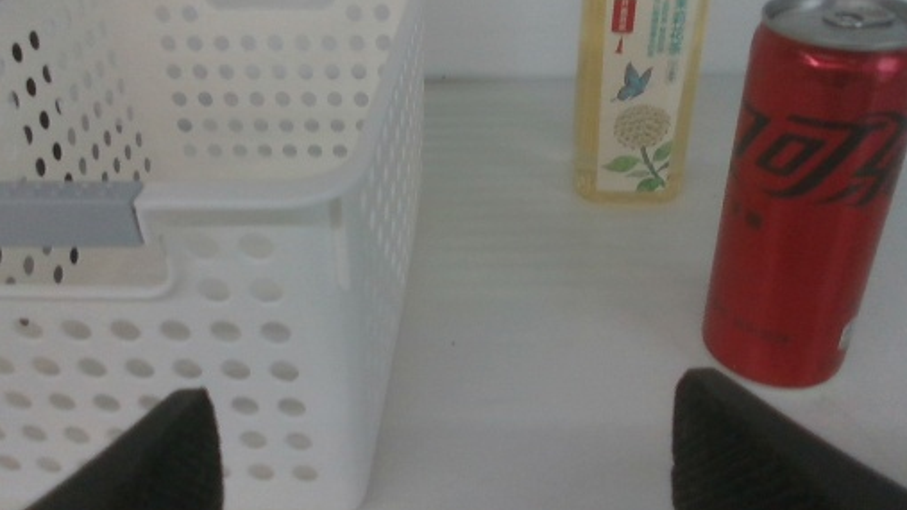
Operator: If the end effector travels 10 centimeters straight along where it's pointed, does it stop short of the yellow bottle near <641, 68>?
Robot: yes
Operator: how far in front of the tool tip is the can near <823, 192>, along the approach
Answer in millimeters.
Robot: 164
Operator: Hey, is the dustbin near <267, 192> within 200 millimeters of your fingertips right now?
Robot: yes
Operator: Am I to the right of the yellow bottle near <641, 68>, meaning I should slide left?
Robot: no
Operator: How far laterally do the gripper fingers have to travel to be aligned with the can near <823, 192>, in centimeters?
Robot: right 13.1
